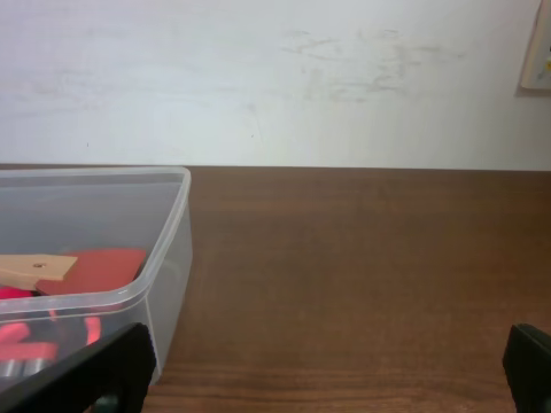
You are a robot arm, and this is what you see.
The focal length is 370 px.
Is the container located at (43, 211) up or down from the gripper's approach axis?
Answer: down
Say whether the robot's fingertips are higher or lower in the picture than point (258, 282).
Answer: lower
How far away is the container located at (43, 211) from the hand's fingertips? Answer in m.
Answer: 0.383 metres
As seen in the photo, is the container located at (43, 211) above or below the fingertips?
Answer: above
